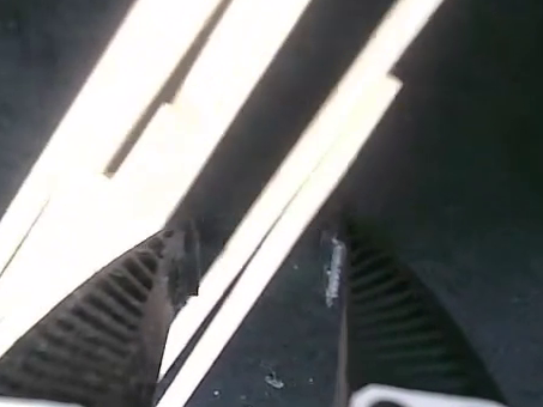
Tell me the distance from the viewpoint to the point at column 329, row 347. In centimeters, please. Round it. Write numbers in words.
=> Fourteen centimetres
Which has the larger distance to the camera, the point at column 457, row 261 or the point at column 254, row 52?
=> The point at column 457, row 261
Quick check: how far is the point at column 199, row 134 from the point at column 329, row 347 (centimeters)? Round it. Write numbers in words.
=> Seven centimetres
At what distance from the camera does the point at column 409, row 402 appear (centimeters)? Round it. Write numbers in words.
=> Eight centimetres
